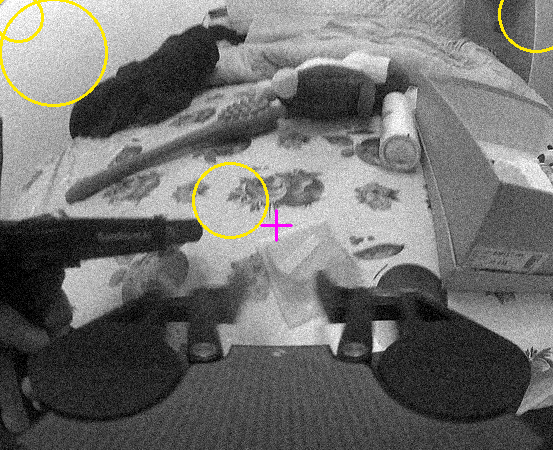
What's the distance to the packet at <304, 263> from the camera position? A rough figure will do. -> around 244 mm
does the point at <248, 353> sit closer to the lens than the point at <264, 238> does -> yes
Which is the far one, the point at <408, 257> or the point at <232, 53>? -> the point at <232, 53>
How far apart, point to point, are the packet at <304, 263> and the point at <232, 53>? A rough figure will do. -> around 824 mm
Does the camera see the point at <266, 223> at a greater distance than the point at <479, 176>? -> yes
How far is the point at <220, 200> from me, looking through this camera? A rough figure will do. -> around 333 mm
